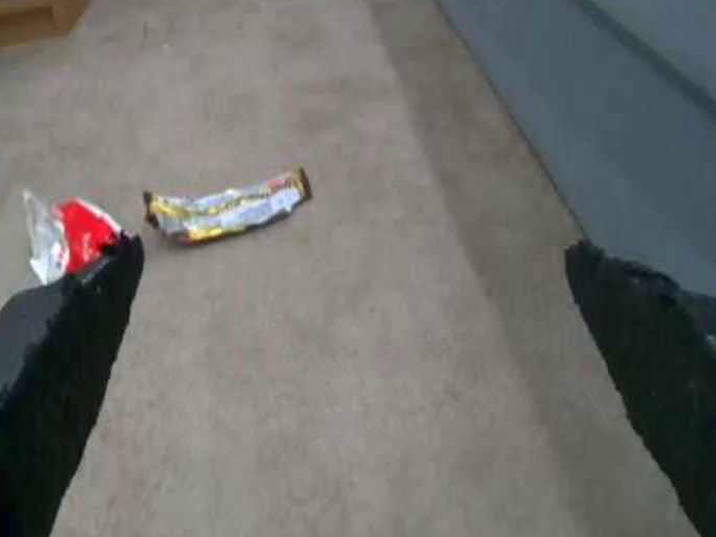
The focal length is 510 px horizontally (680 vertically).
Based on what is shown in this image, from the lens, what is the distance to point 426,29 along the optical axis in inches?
36.07

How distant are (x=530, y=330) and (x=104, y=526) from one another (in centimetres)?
38.1

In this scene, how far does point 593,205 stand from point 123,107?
2.358 ft

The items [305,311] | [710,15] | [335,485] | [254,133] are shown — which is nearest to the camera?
[710,15]

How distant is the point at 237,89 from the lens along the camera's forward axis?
0.83 meters

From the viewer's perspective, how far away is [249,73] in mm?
863

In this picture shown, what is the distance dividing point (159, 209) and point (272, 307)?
18.6cm

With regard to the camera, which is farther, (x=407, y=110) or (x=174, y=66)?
(x=174, y=66)

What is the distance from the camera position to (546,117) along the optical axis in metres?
0.59

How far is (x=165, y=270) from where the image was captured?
0.56 metres

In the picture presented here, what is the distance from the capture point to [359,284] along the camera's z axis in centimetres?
52.7

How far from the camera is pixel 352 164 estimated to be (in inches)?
26.16

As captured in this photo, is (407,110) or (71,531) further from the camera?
(407,110)

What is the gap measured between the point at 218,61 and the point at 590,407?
750 mm

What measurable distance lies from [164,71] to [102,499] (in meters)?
0.67

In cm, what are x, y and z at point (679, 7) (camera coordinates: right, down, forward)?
(21.0, -13.0, 35.3)

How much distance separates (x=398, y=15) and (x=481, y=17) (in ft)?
0.85

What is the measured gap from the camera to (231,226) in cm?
58.5

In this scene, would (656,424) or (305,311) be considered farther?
(305,311)

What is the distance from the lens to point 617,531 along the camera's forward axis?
365 millimetres

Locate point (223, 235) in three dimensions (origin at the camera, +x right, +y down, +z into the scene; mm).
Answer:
(-160, -30, 589)

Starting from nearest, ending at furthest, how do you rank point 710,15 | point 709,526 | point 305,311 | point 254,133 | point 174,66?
point 709,526 < point 710,15 < point 305,311 < point 254,133 < point 174,66

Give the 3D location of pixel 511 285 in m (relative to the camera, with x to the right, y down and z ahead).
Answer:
(0.148, 0.012, 0.512)
